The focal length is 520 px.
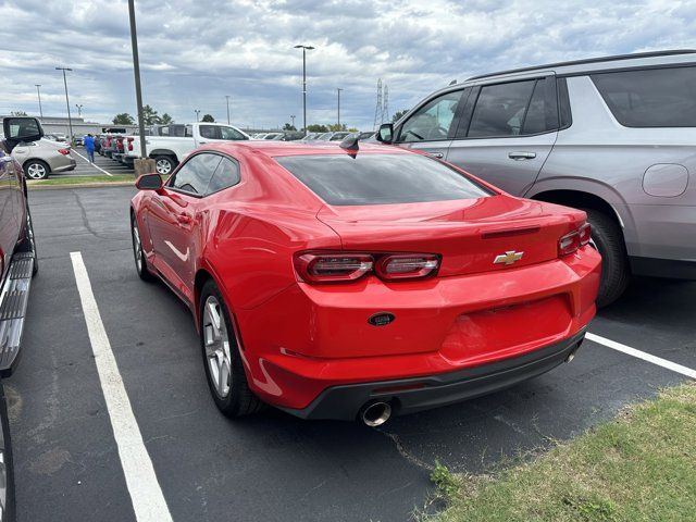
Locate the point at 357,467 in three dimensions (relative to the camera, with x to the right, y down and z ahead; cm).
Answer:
(4, 97, 245)

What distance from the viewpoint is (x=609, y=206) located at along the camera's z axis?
160 inches

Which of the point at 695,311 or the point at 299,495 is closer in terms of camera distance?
the point at 299,495

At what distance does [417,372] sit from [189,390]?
5.41ft

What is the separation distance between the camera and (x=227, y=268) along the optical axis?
2.57m

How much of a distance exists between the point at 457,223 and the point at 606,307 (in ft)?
9.71

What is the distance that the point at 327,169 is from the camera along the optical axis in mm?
3027

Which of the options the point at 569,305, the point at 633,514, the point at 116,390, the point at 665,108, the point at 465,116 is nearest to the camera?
the point at 633,514

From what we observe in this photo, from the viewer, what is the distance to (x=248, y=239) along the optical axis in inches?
97.6

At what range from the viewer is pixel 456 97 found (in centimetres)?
563

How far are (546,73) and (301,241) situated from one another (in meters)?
3.67

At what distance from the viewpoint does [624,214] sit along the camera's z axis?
3.91m

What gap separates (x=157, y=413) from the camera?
2875 millimetres

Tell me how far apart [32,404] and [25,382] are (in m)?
0.34

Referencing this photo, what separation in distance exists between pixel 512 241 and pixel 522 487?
1063 mm

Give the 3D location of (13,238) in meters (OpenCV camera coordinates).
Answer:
(-2.41, -0.16, 3.73)

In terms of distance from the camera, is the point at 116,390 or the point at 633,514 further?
the point at 116,390

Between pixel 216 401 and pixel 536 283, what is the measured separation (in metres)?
1.79

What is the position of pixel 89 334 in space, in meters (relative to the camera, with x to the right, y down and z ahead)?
(-1.99, 0.57, 3.98)

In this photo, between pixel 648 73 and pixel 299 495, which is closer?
pixel 299 495

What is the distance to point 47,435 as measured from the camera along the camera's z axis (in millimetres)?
2654

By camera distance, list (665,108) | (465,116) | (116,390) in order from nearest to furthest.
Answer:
(116,390) → (665,108) → (465,116)

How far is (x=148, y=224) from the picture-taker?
15.0ft
